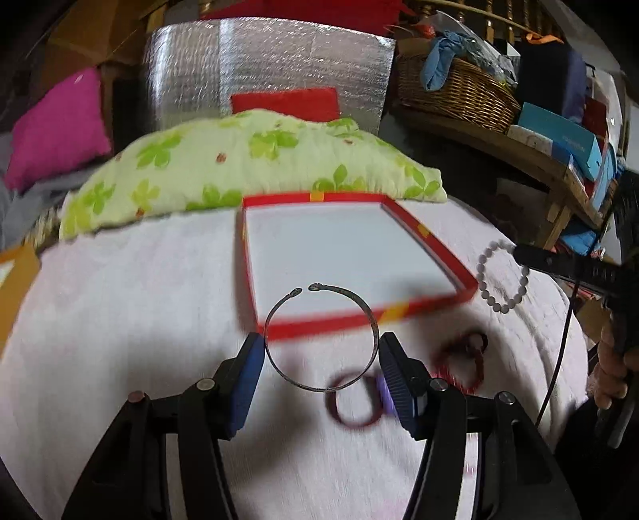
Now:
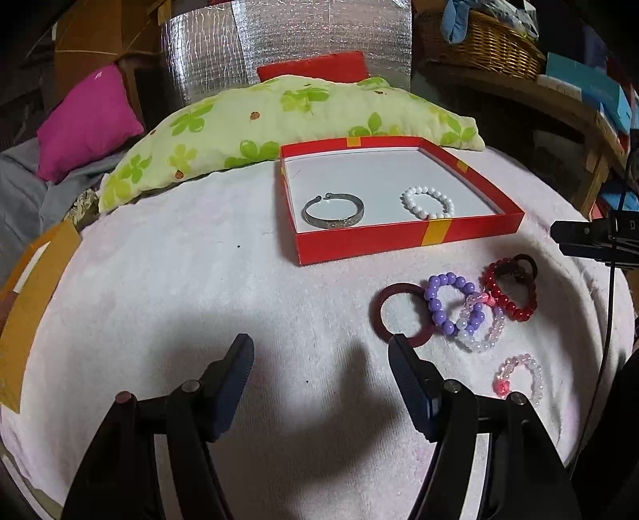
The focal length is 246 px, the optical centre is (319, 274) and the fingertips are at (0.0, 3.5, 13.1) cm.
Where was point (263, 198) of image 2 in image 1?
[222, 256]
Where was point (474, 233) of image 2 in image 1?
[429, 308]
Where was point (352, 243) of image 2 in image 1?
[310, 322]
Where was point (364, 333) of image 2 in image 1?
[320, 418]
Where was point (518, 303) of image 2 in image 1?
[466, 379]
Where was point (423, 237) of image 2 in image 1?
[380, 315]
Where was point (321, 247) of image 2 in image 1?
[279, 323]
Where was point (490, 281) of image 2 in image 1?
[440, 358]
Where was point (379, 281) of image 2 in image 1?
[334, 363]
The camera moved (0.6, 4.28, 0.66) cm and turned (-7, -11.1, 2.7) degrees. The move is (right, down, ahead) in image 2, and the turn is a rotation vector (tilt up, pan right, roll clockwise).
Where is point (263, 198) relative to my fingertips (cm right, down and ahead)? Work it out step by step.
Same point in image 1: (222, 256)
Lens distortion: too large to triangulate
Depth by eye ~ 29.9 cm
Right of the camera ~ -7.2 cm
Down from the camera ~ -9.8 cm
From the fingertips = (right, down, depth) - fingertips = (-7.2, -9.8, 29.9) - (0.0, 3.5, 13.1) = (-7.2, -13.3, 16.8) cm
Between the fingers? no
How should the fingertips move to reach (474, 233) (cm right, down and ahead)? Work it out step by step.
Same point in image 1: (429, 308)
Lens distortion: too large to triangulate
Depth by eye ~ 21.3 cm
Right of the camera ~ 15.9 cm
Down from the camera ~ -4.2 cm
From the fingertips = (right, down, depth) - fingertips = (15.9, -4.2, 21.3) - (0.0, 3.5, 13.1) = (15.9, -7.7, 8.2) cm
Between the fingers? no
